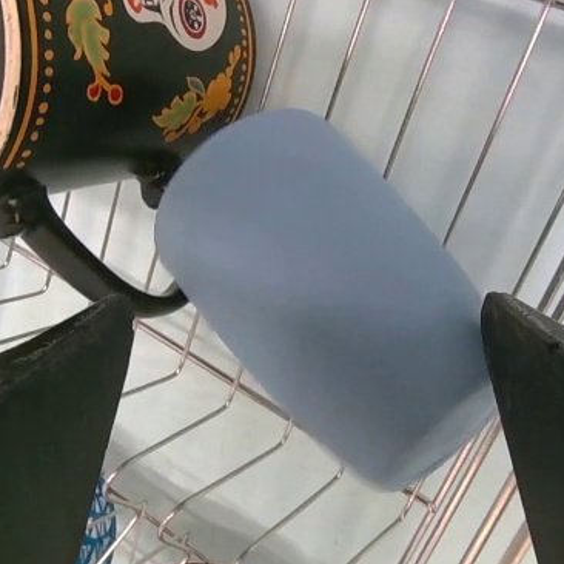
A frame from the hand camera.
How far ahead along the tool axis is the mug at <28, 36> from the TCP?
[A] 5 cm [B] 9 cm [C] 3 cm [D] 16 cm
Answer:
A
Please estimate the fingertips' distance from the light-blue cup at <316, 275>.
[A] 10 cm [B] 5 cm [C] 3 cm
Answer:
C
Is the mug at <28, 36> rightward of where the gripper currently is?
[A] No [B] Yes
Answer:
A
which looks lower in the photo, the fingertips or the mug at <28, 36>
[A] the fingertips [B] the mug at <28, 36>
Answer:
A
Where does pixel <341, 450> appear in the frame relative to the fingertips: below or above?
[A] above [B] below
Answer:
B
